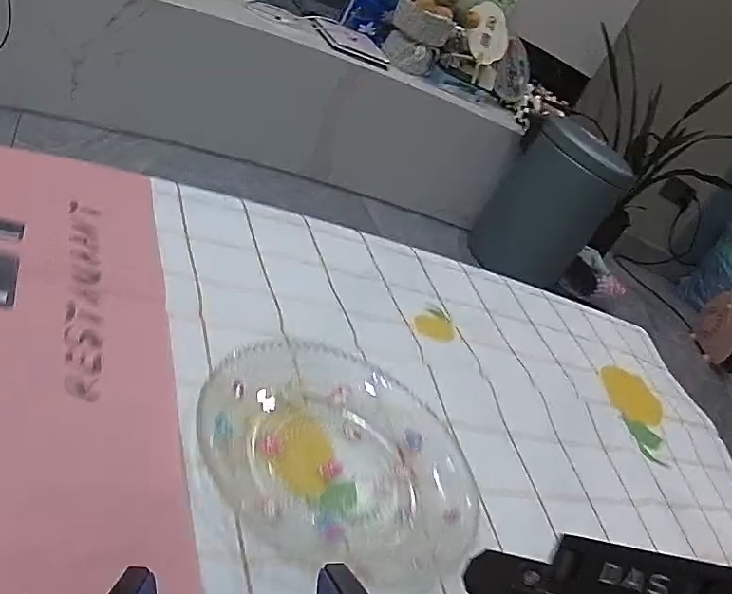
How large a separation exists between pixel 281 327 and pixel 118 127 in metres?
1.133

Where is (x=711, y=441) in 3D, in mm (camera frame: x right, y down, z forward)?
(328, 120, 598)

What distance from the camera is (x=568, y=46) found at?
1.816 m

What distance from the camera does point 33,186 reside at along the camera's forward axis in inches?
15.77

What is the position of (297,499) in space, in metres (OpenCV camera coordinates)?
(-0.030, 0.090, 0.306)

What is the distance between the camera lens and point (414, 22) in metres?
1.554

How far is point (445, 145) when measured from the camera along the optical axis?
162.6cm

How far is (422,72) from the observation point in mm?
1600

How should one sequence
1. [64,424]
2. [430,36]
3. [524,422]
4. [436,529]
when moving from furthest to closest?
[430,36] > [524,422] > [436,529] > [64,424]

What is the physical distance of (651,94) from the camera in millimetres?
1902

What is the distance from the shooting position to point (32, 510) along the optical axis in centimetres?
23.5

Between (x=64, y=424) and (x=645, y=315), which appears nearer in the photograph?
(x=64, y=424)

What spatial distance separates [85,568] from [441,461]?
0.204 m

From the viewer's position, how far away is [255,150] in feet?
4.935

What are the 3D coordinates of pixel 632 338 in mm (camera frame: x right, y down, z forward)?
(273, 33, 688)

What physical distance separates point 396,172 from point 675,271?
1369 millimetres

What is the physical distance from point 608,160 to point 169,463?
1.428m

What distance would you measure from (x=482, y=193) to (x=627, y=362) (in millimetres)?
1157

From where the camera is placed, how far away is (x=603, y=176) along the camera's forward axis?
1.500m

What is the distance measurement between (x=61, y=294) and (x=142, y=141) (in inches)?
45.06

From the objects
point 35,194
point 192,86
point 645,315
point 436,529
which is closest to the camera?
point 436,529

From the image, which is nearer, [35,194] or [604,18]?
[35,194]

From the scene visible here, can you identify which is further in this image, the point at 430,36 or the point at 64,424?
the point at 430,36
